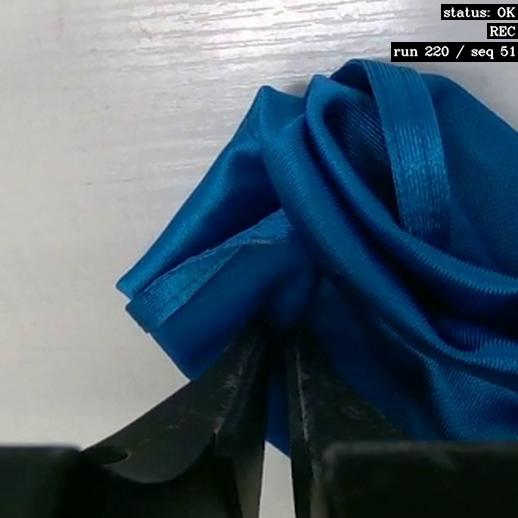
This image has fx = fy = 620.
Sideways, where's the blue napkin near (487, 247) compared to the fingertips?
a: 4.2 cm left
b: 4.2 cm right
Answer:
b
